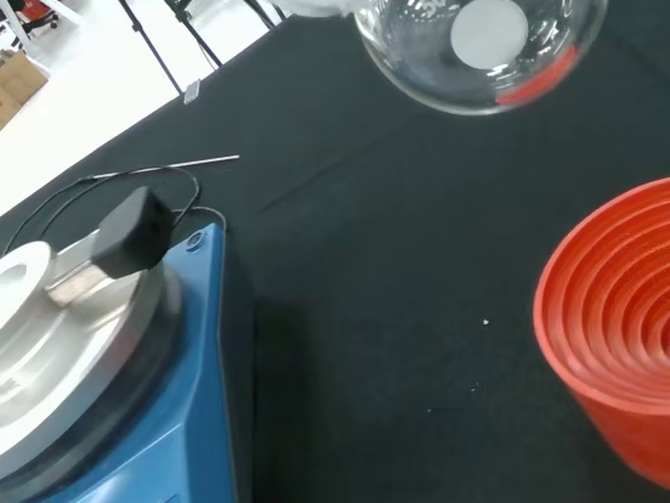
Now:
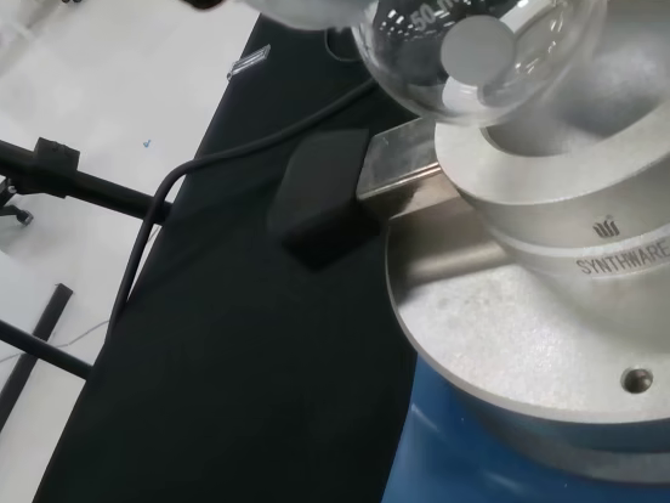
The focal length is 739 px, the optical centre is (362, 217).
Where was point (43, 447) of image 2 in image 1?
out of view
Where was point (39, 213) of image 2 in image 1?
out of view
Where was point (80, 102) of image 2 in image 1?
out of view
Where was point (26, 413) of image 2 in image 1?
out of view
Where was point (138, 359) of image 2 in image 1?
out of view
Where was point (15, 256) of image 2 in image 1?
out of view
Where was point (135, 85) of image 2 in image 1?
out of view
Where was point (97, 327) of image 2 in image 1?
out of view
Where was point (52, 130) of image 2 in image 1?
out of view
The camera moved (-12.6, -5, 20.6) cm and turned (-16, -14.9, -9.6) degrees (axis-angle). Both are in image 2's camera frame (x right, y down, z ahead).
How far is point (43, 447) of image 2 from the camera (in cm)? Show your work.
In image 1: out of view, so can't triangulate
Depth ≈ 199.7 cm
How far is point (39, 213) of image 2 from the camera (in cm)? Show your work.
In image 1: out of view, so can't triangulate
Depth ≈ 326.9 cm
